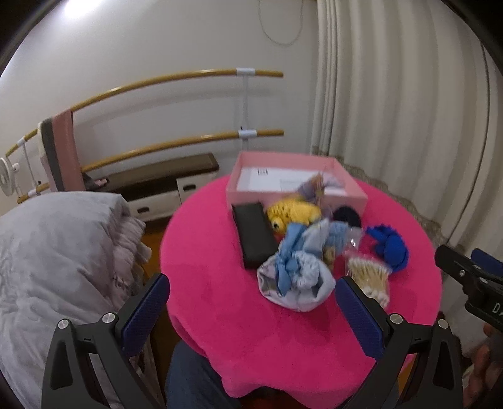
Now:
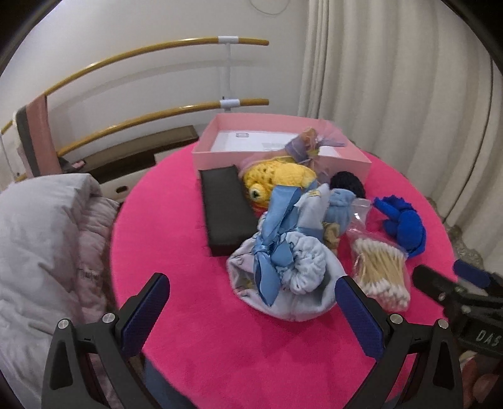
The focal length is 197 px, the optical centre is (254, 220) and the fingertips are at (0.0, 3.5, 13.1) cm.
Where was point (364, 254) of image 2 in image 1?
[354, 268]
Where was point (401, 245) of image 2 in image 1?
[388, 262]
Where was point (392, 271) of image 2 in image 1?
[375, 281]
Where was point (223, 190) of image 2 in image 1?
[253, 221]
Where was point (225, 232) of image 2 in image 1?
[255, 252]
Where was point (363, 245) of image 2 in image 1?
[353, 262]
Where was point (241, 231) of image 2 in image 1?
[267, 251]
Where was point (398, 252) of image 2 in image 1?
[382, 268]
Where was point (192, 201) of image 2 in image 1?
[227, 228]
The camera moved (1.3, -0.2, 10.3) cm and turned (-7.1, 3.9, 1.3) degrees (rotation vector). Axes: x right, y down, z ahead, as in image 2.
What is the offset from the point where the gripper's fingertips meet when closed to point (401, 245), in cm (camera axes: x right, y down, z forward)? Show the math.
In image 1: (388, 262)
Lens distortion: too large to triangulate
Depth by eye ~ 21.5 cm
Right of the camera ~ 20.4 cm
Down from the camera ~ 3.4 cm
Offset = (right, down, depth) - fingertips = (20.4, 3.4, 21.5) - (0.0, 3.5, 13.1) = (20.4, -0.1, 8.4) cm
Between the fingers? no
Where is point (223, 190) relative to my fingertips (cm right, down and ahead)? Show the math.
In image 1: (253, 221)
Lens distortion: too large to triangulate
Depth by eye ~ 27.8 cm
Right of the camera = (x - centre x) * depth / focal length = (223 - 254) * 27.8 / 197 = -4.4 cm
Down from the camera = (y - centre y) * depth / focal length = (190 - 220) * 27.8 / 197 = -4.2 cm
Offset = (right, down, depth) - fingertips = (-4.4, -4.2, 27.8) - (0.0, 3.5, 13.1) = (-4.4, -7.7, 14.7) cm
Between the fingers? no
